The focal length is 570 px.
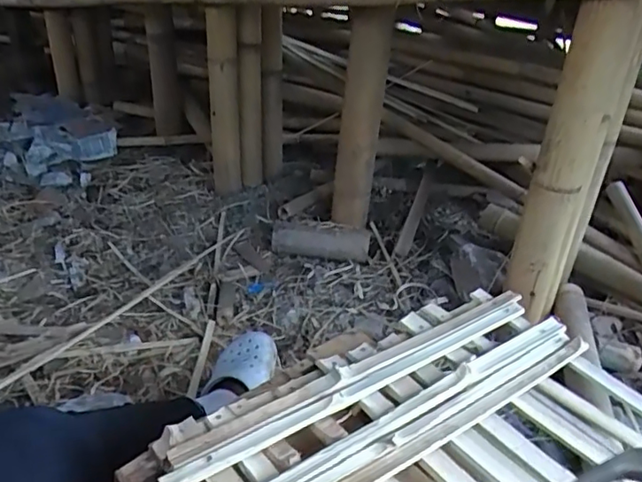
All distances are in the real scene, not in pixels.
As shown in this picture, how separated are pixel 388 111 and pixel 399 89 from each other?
207mm

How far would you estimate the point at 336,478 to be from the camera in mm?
531

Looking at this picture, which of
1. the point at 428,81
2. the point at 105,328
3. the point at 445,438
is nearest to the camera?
the point at 445,438

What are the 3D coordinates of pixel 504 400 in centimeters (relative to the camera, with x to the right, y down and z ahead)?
(20.6, 17.9, 64.4)

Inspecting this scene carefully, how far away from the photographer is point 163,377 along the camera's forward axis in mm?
1095

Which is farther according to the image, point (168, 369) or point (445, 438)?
point (168, 369)

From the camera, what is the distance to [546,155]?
1.073 metres

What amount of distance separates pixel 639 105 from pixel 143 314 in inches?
50.43

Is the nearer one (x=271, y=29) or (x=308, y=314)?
(x=308, y=314)

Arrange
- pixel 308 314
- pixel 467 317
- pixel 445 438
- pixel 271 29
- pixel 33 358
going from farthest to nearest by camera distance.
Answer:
pixel 271 29 > pixel 308 314 > pixel 33 358 > pixel 467 317 > pixel 445 438

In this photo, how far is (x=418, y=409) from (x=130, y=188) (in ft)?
4.590

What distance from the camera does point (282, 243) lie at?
4.941ft

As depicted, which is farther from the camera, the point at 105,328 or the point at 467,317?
the point at 105,328

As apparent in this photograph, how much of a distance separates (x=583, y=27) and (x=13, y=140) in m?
1.630

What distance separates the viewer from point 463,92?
5.688 ft

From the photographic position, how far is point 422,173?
1.918m

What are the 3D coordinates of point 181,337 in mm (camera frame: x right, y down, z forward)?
(-294, 203, 1211)

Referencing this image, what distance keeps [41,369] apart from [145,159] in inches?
38.06

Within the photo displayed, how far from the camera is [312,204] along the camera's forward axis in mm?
1615

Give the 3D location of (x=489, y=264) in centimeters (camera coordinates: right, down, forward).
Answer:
(41.8, 5.8, 142.0)

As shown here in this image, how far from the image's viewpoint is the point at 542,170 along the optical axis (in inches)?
42.76

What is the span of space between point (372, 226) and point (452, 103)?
0.518m

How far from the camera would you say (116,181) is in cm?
179.3
